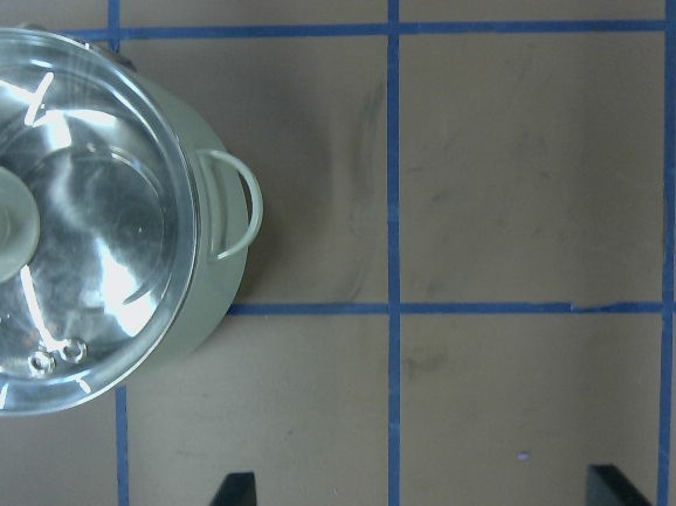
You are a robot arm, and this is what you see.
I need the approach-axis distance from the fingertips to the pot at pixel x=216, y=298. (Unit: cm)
About 23.6 cm along the axis.
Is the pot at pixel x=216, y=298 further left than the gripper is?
Yes
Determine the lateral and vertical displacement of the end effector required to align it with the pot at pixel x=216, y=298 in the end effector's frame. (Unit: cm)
It's 12.9 cm to the left and 2.4 cm up.
